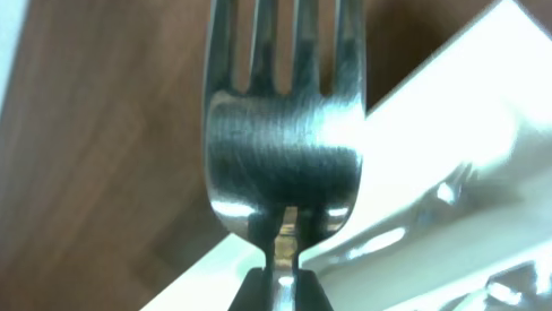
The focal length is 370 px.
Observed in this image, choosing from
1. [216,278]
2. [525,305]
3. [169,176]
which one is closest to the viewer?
[525,305]

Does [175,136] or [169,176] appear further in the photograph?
[169,176]

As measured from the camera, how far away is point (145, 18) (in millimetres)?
281

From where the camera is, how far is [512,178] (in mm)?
223

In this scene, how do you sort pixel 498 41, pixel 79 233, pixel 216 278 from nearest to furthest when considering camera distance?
pixel 498 41 → pixel 216 278 → pixel 79 233

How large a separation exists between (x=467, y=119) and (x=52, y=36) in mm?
344

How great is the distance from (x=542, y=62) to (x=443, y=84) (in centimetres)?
4.1

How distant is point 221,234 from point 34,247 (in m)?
0.351

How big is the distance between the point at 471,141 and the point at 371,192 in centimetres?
7.7

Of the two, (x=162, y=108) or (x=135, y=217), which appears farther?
(x=135, y=217)

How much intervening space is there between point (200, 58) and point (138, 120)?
0.098 metres

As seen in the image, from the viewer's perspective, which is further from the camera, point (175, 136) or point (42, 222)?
point (42, 222)

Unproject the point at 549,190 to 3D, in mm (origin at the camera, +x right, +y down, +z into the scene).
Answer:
(154, 20, 203)

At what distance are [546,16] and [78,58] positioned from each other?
348 mm

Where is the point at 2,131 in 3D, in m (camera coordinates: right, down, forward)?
(-0.319, -0.028, 0.427)

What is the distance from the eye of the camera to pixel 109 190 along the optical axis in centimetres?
40.4

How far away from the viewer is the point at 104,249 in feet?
1.531

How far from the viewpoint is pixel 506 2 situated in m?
0.152

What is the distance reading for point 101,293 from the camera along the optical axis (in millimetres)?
529

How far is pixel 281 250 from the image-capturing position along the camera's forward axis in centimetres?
8.8

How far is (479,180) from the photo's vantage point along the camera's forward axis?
23.4cm

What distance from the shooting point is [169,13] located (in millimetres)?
271

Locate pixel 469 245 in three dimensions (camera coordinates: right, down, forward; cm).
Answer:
(12.2, 5.7, 22.8)
